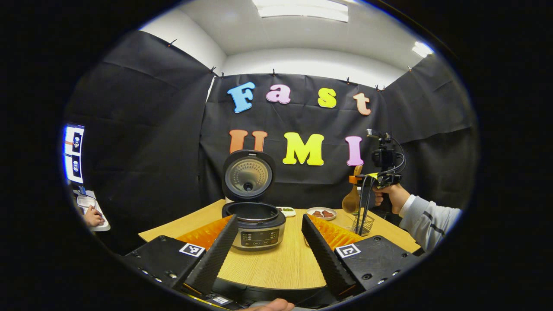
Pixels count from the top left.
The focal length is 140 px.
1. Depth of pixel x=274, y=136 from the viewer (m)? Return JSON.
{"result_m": 1.050}
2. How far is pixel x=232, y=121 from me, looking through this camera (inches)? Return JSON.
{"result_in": 41.6}
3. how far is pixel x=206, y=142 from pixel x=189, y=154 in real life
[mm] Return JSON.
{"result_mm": 182}
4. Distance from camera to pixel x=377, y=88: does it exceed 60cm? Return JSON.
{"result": true}
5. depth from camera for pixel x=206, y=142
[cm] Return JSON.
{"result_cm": 102.0}
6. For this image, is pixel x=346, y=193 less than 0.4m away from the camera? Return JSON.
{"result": false}
